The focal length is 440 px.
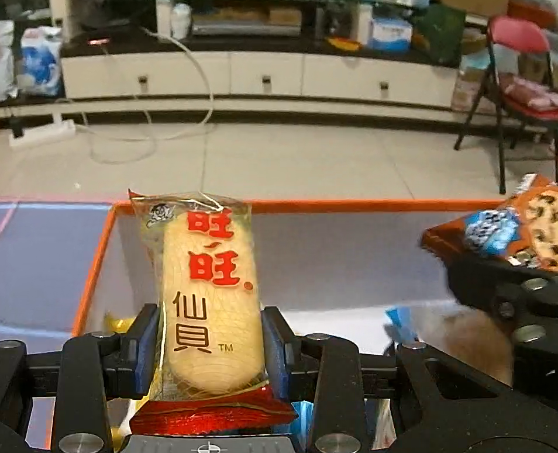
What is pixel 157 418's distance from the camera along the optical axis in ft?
0.371

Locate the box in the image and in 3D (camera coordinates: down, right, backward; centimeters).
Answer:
(93,270), at (2.2, -8.9, -19.6)

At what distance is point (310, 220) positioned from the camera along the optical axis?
0.856 feet

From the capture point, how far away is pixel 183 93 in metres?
1.348

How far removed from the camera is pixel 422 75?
54.23 inches

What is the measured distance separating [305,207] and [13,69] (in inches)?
58.42

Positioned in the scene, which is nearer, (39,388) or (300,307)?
(39,388)

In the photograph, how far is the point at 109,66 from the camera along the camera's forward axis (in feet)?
4.155

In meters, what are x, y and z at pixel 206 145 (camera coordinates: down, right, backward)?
(-0.249, -0.221, -1.320)

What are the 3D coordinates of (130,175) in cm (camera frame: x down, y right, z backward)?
(-14.3, -41.4, -117.1)

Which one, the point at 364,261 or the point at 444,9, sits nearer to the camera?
the point at 364,261

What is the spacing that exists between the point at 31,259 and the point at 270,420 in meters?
0.299

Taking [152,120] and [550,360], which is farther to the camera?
[152,120]

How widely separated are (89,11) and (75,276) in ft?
4.496

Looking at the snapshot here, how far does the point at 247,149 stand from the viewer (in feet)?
4.331

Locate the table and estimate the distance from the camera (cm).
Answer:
[13,253], 33.8 cm

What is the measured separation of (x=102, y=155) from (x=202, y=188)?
357 mm

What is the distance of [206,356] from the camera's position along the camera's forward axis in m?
0.121

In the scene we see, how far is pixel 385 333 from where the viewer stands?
0.993ft
